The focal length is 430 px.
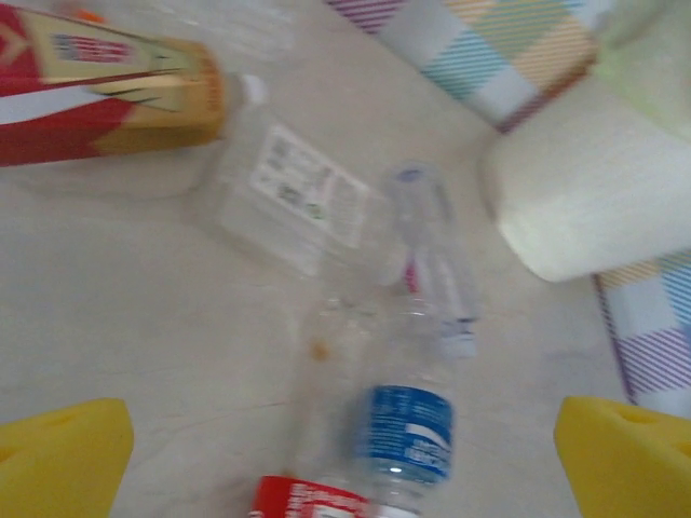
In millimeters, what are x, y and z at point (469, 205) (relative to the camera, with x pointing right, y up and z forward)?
(159, 68, 521)

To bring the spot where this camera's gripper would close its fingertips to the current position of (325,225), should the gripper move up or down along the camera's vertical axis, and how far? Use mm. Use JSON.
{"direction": "up", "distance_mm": 59}

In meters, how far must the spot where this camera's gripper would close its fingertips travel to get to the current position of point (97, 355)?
0.180

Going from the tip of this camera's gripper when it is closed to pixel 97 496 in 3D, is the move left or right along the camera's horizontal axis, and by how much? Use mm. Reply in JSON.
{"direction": "left", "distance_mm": 48}

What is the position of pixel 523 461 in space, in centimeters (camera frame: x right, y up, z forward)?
(17.7, -19.3, 40.4)

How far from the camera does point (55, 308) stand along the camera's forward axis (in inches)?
8.49

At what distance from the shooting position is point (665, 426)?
0.074 m

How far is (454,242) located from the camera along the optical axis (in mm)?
376

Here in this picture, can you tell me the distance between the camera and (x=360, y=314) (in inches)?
13.52

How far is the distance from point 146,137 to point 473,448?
0.350 meters

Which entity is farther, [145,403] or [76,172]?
[76,172]

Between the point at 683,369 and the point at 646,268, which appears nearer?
the point at 683,369

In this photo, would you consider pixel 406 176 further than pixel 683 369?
No

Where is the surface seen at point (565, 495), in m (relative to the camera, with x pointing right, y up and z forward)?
(0.229, -0.238, 0.425)

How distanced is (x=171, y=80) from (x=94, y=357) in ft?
0.508

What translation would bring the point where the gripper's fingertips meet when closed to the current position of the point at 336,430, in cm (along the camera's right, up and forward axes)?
(-0.3, -8.1, 19.8)

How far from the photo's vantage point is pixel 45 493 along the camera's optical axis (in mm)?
68

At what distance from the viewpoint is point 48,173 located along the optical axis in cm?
23.6

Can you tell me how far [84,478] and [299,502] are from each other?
145 mm

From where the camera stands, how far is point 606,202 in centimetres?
44.7

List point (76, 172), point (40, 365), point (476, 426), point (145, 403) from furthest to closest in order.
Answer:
point (476, 426)
point (76, 172)
point (145, 403)
point (40, 365)

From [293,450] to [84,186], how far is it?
8.02 inches

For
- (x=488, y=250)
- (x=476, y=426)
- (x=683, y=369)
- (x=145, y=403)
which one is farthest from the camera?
(x=683, y=369)

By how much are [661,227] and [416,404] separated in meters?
0.358

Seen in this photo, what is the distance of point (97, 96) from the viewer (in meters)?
0.207

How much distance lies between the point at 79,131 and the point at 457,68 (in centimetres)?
51.0

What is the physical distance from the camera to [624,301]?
708 millimetres
